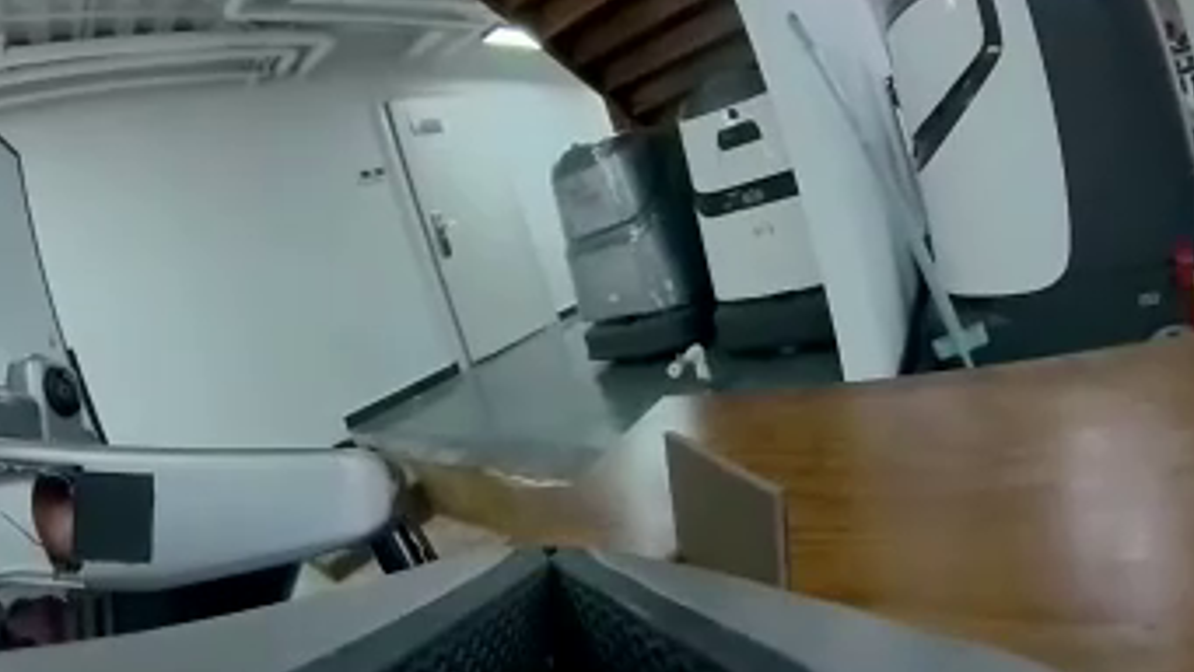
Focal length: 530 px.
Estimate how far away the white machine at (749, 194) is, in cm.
191.7
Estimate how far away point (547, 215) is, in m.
4.340
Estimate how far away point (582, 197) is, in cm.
241.4
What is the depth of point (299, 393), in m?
2.816
